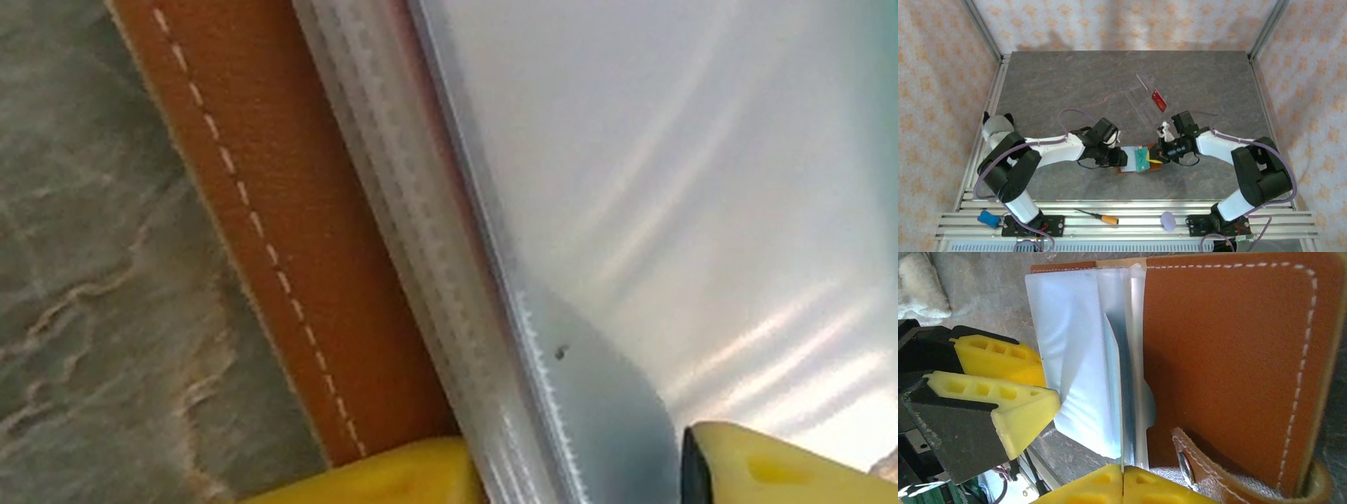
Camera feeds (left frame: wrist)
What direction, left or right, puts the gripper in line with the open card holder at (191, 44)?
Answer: left
